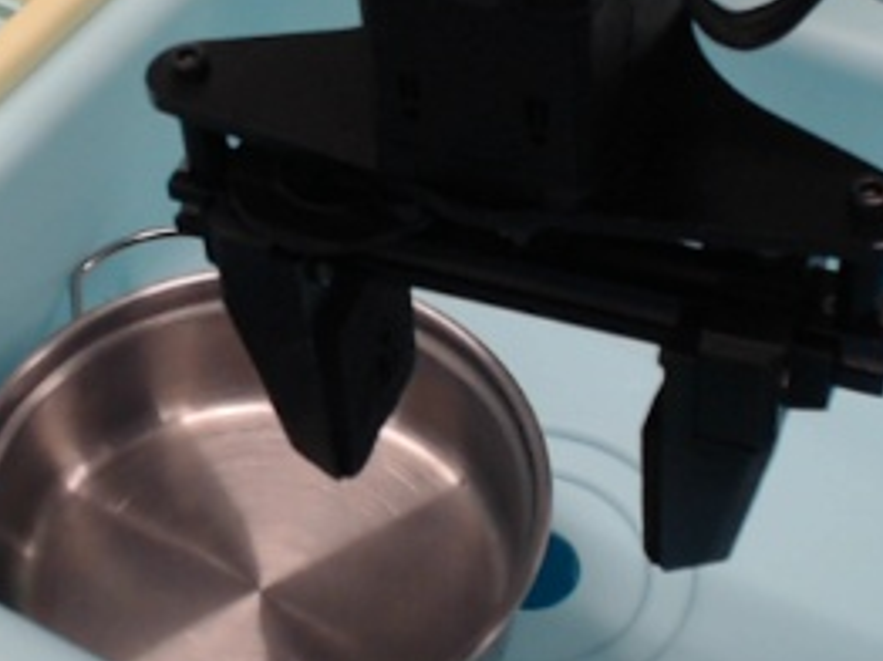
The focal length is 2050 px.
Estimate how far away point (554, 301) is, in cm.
27.1
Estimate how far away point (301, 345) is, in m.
0.283
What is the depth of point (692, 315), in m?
0.259
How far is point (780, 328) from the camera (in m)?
0.251
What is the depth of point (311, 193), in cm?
27.9
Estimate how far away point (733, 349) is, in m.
0.251
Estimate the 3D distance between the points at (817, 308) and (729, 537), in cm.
4.0
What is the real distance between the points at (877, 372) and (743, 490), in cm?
2.5
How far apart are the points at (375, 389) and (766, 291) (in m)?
0.075
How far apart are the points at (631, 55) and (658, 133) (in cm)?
1.2
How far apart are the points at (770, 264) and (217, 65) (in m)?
0.077
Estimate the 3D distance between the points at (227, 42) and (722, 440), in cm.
8.4
